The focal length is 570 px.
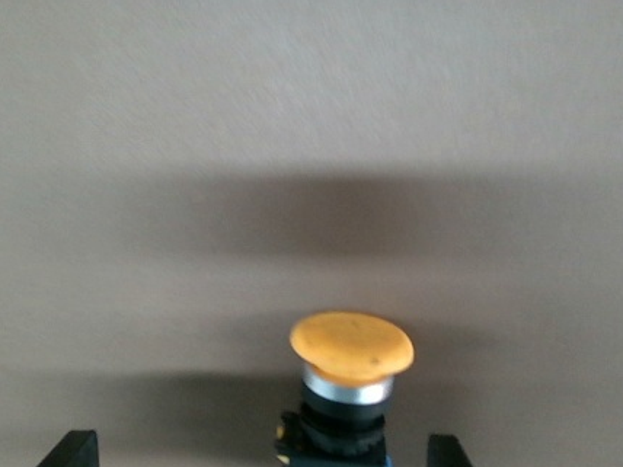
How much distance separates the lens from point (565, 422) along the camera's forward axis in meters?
0.20

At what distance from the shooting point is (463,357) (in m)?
0.20

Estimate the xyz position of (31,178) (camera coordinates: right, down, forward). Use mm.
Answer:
(-98, -19, 196)

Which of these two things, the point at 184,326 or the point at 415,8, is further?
the point at 184,326

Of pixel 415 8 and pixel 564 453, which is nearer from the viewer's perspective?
pixel 415 8

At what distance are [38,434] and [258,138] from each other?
0.465 ft

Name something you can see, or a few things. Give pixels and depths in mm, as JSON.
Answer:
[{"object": "button", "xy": [341, 451], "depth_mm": 179}]

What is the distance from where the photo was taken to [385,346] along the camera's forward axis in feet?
0.59

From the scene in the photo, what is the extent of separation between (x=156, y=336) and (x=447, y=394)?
0.351 ft

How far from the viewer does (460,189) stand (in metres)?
0.19

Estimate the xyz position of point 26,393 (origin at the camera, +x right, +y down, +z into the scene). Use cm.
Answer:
(-10.8, 6.1, 21.0)

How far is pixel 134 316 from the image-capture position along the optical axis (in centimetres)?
20.3

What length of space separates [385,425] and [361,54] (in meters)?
0.13

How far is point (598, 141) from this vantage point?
18.3cm

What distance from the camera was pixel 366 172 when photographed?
189 mm

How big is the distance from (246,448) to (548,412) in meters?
0.11

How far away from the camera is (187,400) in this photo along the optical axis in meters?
0.21
